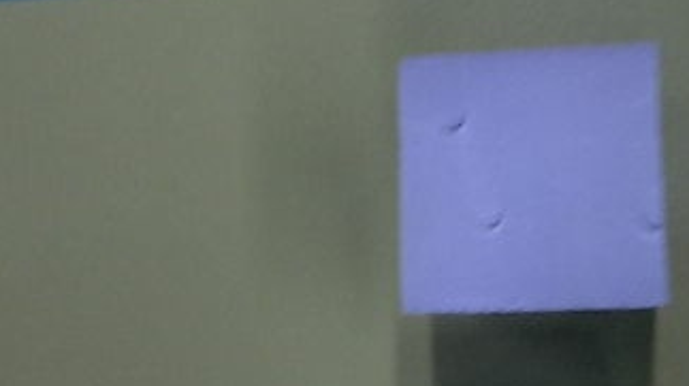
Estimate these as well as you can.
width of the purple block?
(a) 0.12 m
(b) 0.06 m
b
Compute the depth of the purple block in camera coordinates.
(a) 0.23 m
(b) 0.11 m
a
